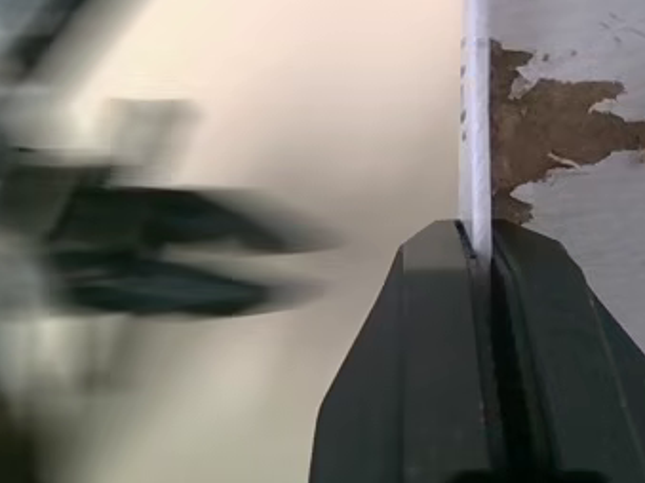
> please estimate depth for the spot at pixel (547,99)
11.7 cm
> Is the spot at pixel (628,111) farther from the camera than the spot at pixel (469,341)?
yes
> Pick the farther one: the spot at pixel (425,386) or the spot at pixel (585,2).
the spot at pixel (585,2)
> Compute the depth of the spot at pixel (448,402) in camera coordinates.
6.4 cm
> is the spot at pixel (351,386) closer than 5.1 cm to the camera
no
